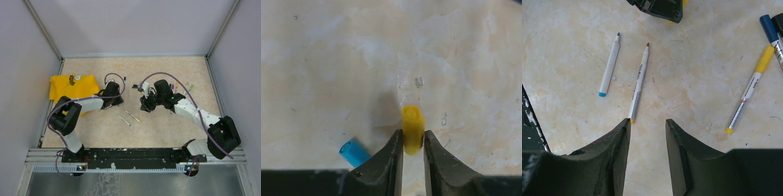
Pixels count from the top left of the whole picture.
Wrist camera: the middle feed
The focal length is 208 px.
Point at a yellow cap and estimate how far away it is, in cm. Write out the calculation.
Position in the image: (413, 130)
Edge pixels: (413, 105), (413, 154)
Span in pixels = 154 - 105 = 49 px
Real span ≈ 3.4 cm
Distance from the camera = focal length · real span / span in pixels = 208 · 3.4 / 49 = 14.4 cm
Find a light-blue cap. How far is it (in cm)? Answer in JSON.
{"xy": [354, 152], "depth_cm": 13.5}
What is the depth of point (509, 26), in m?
0.168
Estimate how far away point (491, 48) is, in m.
0.167
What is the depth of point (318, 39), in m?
0.118
